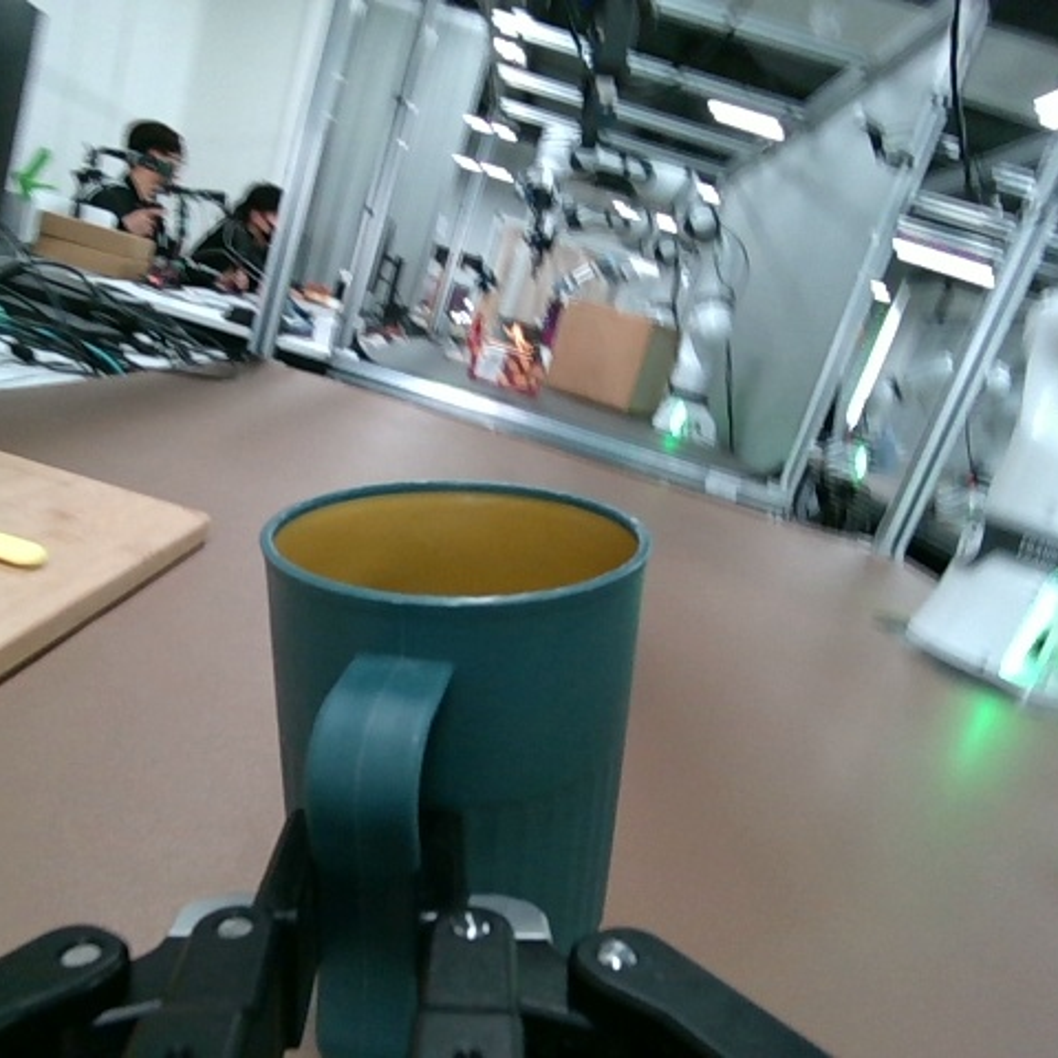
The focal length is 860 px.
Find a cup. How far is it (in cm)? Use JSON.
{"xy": [455, 618], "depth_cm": 13.7}
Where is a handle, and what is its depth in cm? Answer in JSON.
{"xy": [382, 704], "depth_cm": 13.1}
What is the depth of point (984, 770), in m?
0.572
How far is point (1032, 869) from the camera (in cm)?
44.5
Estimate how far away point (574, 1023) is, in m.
0.106
